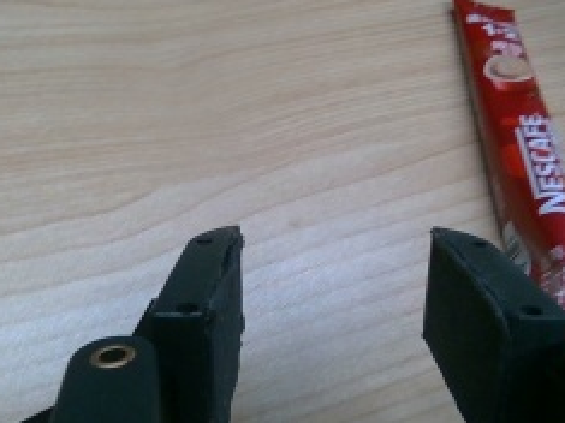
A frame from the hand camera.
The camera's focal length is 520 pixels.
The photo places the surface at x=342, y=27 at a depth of 8 inches.
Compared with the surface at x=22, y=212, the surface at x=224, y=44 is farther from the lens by 2 inches.
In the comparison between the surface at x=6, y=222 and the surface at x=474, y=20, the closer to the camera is the surface at x=6, y=222.
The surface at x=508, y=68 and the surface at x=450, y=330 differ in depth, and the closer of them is the surface at x=450, y=330.
